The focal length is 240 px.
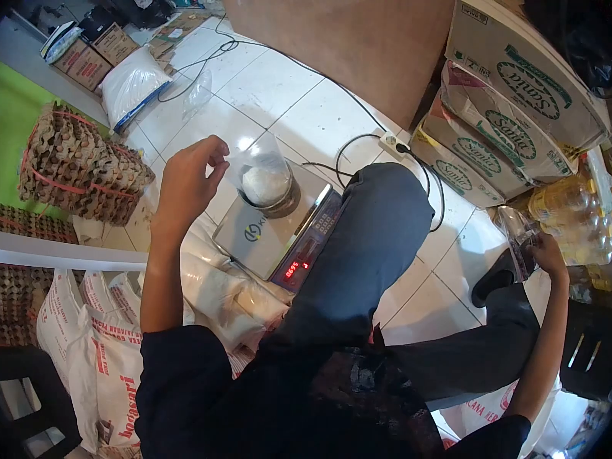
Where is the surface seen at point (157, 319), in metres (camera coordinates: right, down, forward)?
(-0.216, 0.133, 0.275)

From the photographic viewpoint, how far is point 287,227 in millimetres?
667

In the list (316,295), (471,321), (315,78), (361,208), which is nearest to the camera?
(361,208)

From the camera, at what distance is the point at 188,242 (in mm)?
602

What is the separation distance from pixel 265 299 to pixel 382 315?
37.8cm

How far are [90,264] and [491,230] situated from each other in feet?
4.454

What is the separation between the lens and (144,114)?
0.998 meters

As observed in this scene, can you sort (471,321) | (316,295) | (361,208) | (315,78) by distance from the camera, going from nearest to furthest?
(361,208)
(316,295)
(471,321)
(315,78)

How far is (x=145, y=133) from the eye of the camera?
3.166ft

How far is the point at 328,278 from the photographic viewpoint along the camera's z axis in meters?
0.304

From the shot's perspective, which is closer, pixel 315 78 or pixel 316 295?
pixel 316 295

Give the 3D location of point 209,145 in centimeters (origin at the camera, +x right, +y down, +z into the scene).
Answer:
(-11.8, -10.4, 25.9)

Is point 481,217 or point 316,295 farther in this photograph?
point 481,217

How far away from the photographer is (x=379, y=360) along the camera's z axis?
0.383 meters

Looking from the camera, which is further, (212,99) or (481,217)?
(212,99)

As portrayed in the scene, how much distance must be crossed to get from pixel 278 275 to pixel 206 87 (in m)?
0.978

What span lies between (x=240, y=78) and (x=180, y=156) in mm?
938

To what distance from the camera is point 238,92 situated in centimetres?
90.6

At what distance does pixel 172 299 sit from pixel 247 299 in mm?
381

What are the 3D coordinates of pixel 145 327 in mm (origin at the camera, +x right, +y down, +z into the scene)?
(-243, 151, 274)

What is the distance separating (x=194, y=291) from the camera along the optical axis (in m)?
0.562

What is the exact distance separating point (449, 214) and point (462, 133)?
319 mm

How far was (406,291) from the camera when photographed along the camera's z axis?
0.706 metres
